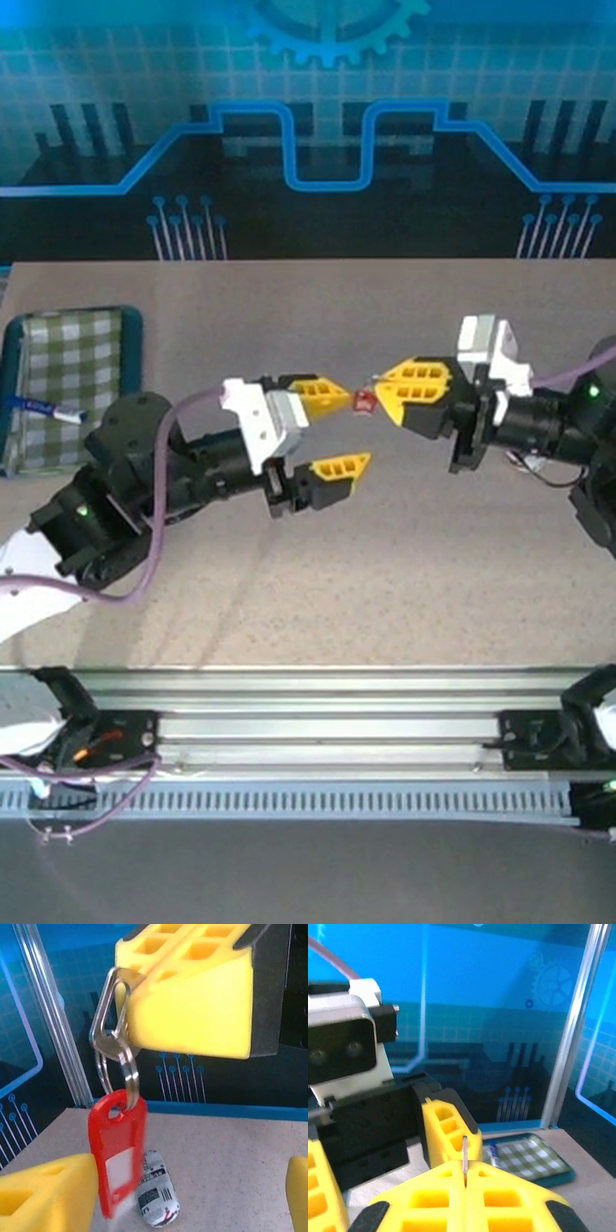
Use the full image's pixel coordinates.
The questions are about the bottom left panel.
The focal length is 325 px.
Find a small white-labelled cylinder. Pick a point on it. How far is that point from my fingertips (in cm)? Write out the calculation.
Where the fingertips would meet: pixel (190, 1173), depth ≈ 9.3 cm
Small white-labelled cylinder: pixel (156, 1190), depth ≈ 52.7 cm
Forward = object depth − fingertip depth = 52.7 − 9.3 = 43.4 cm
Right of the fingertips ≈ -4.9 cm
Down from the fingertips ≈ 18.7 cm
Total distance = √(forward² + right² + down²) = √(43.4² + (-4.9)² + 18.7²) = 47.5 cm
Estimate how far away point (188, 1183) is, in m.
0.579
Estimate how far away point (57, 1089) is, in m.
0.859
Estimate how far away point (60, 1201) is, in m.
0.070
